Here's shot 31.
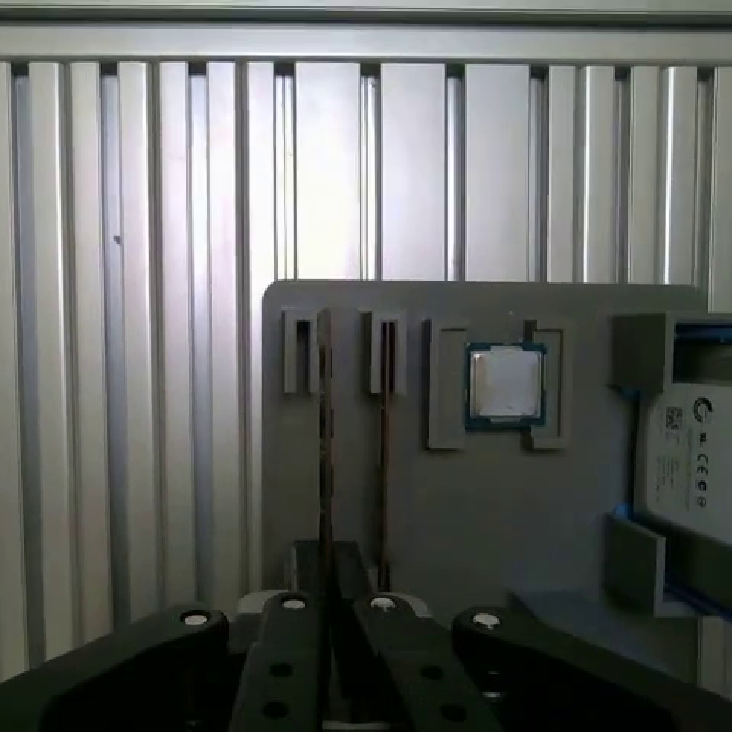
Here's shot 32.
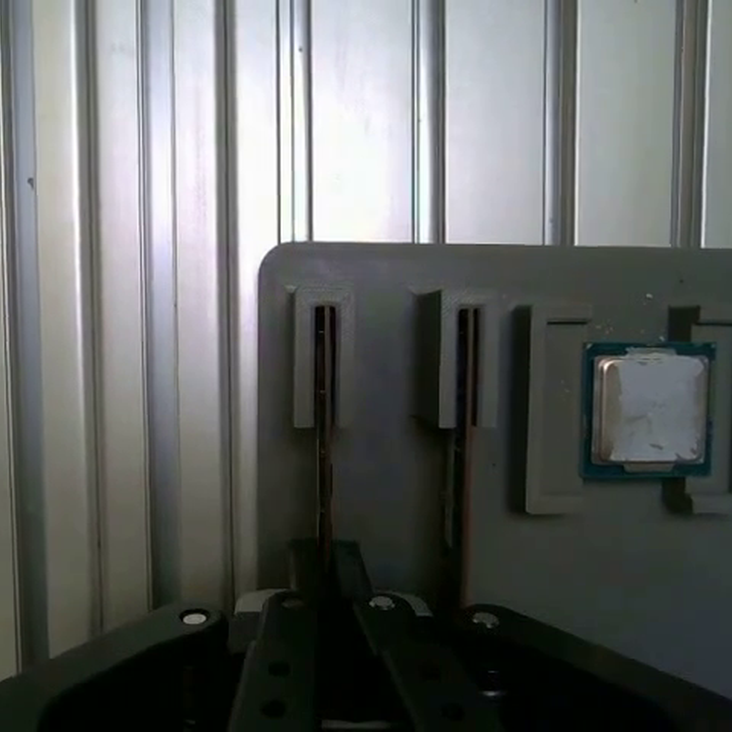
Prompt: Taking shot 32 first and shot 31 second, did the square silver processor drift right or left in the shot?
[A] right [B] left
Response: [B] left

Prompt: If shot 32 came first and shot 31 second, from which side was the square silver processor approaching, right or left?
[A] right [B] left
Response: [A] right

